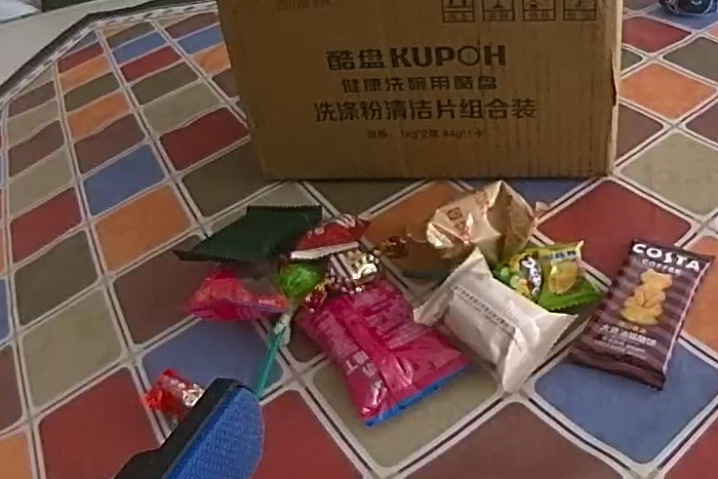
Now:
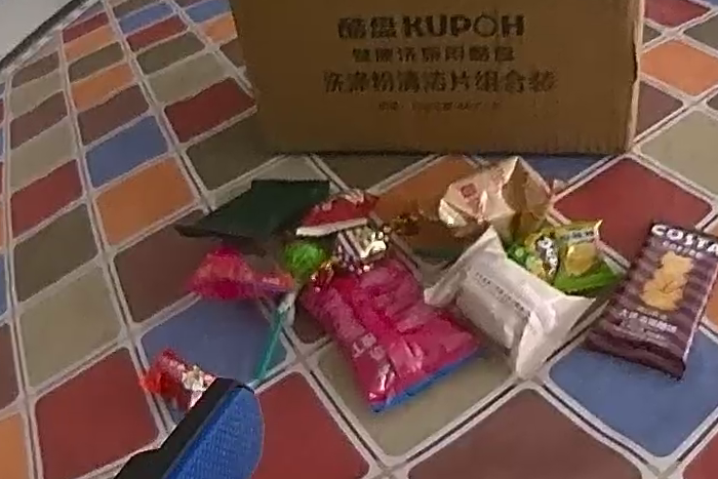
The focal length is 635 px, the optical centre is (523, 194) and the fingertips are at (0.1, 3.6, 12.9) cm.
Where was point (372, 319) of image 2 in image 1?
[365, 337]
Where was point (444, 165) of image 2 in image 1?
[431, 190]
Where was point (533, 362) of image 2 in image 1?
[519, 376]
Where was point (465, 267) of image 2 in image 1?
[452, 286]
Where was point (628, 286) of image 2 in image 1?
[609, 303]
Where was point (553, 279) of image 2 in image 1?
[537, 297]
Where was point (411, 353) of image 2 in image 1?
[402, 369]
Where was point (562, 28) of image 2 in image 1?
[542, 57]
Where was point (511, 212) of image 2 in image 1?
[496, 234]
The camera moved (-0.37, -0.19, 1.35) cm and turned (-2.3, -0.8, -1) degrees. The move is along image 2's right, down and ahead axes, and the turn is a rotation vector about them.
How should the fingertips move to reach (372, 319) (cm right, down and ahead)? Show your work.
Match in image 1: (365, 337)
Lens distortion: too large to triangulate
Depth: about 26.9 cm
Right of the camera: about -6.6 cm
Down from the camera: about 5.5 cm
Offset = (right, down, depth) - fingertips = (-6.6, 5.5, 26.9) - (0.1, 3.6, 12.9) = (-6.7, 1.9, 14.0) cm
Would closing now pinch that exact spot? no
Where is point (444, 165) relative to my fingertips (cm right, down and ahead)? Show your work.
Match in image 1: (431, 190)
Lens distortion: small
Corrected for the turn = (431, 190) rotated by (2.3, 0.8, 1) degrees = (440, 163)
Disparity in x = 440 - 444 = -4 px, too small to triangulate
Depth: about 37.8 cm
Right of the camera = (x - centre x) * depth / focal length = (444 - 523) * 37.8 / 635 = -4.7 cm
Down from the camera = (y - centre y) * depth / focal length = (165 - 194) * 37.8 / 635 = -1.7 cm
Offset = (right, down, depth) - fingertips = (-4.7, -1.7, 37.8) - (0.1, 3.6, 12.9) = (-4.8, -5.3, 24.9) cm
Would closing now pinch that exact spot? no
